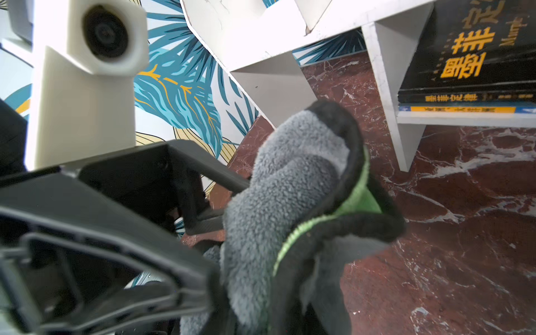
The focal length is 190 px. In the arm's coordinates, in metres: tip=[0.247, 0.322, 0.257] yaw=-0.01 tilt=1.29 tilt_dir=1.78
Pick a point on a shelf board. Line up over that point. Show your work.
Shelf board: at (406, 117)
Where the gripper would land: (264, 272)
Error right in the image ≈ 0.121 m
Error up in the image ≈ 0.163 m
Image right, in the arm's axes = (cos(yaw), sin(yaw)) = (cos(-0.01), sin(-0.01)) = (1.000, -0.010)
Image up, in the arm's axes = (-sin(yaw), cos(yaw)) = (0.010, 1.000)
Move = error right × image right + error up × image up = 0.121 × (1.000, -0.010) + 0.163 × (0.010, 1.000) = (0.123, 0.162) m
Goal = tip + move = (0.247, 0.322) + (0.123, 0.162) = (0.370, 0.484) m
Length of the move = √(0.123² + 0.162²) = 0.203 m
Lined up before the move (within 0.02 m)? 0.203 ≥ 0.02, so no
